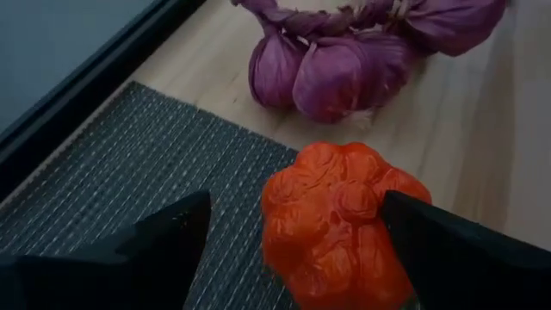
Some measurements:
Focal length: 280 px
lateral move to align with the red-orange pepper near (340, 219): 13 millimeters to the right
